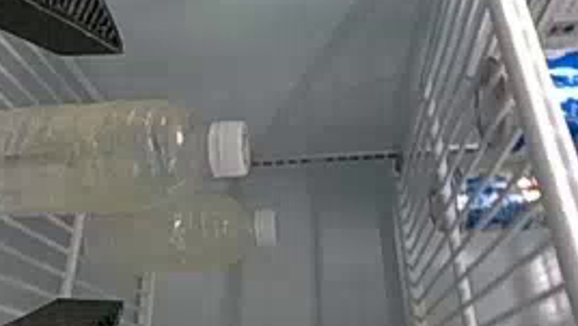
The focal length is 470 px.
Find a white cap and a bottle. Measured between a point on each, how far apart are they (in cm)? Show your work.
White cap: pixel (227, 132), depth ≈ 25.3 cm
Bottle: pixel (193, 236), depth ≈ 36.8 cm
Difference in the image plane ≈ 8.2 cm
Depth difference = 36.8 - 25.3 = 11.5 cm
Straight-line distance = √(difference in the image plane² + depth difference²) = √(8.2² + 11.5²) = 14.1 cm
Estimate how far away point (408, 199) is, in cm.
49.2
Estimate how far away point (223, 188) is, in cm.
56.9
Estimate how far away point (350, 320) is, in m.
0.496
